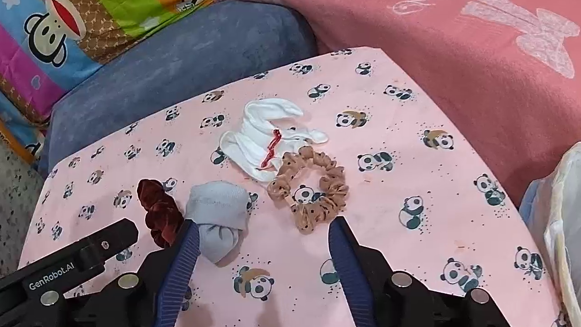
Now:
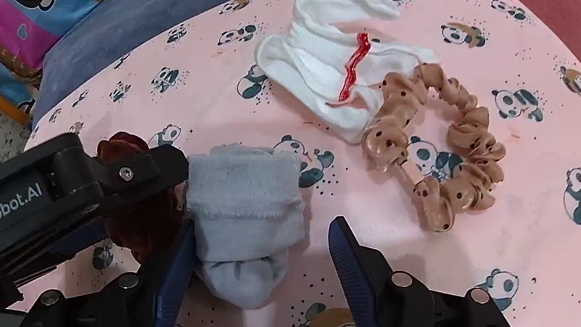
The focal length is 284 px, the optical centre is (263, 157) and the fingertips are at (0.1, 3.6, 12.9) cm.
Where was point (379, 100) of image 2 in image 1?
[282, 166]
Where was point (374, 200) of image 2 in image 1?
[275, 216]
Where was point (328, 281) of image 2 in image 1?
[251, 255]
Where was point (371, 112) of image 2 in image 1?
[276, 172]
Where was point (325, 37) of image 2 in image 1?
[259, 130]
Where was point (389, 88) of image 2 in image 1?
[285, 160]
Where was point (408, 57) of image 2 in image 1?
[304, 140]
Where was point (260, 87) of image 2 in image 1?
[223, 157]
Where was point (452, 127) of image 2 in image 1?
[321, 179]
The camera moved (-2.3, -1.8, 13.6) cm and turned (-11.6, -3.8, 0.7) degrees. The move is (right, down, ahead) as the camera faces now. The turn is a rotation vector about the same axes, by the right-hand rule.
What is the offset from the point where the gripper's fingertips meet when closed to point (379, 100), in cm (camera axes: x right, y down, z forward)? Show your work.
Same point in image 1: (282, 166)
Lens distortion: too large to triangulate
Estimated depth ≈ 13.2 cm
Right of the camera ≈ 5.8 cm
Down from the camera ≈ -2.9 cm
Offset = (right, down, depth) - fingertips = (5.8, -2.9, 13.2) - (0.1, 3.6, 12.9) = (5.7, -6.5, 0.3) cm
Between the fingers? no
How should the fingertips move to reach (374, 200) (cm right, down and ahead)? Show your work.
Same point in image 1: (275, 216)
Lens distortion: too large to triangulate
Estimated depth ≈ 12.2 cm
Right of the camera ≈ 5.0 cm
Down from the camera ≈ 1.9 cm
Offset = (right, down, depth) - fingertips = (5.0, 1.9, 12.2) - (0.1, 3.6, 12.9) = (4.9, -1.7, -0.7) cm
Between the fingers? no
